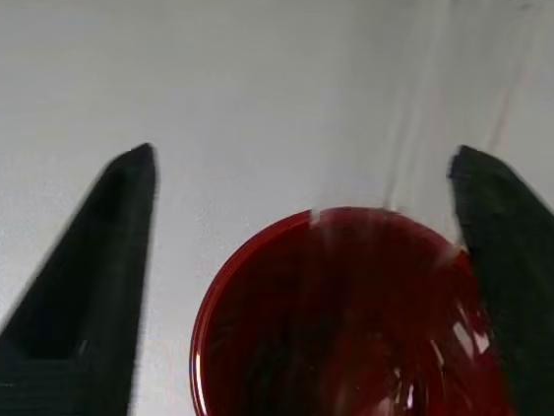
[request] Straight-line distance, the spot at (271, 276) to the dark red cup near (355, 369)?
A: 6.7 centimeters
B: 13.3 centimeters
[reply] A
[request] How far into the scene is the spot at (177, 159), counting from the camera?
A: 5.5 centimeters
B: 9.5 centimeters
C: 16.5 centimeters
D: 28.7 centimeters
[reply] D
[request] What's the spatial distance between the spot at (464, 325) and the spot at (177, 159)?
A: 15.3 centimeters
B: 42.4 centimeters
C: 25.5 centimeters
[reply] A
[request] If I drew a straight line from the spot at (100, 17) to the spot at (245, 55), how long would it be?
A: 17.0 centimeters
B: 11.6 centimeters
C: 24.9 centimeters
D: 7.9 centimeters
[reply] D
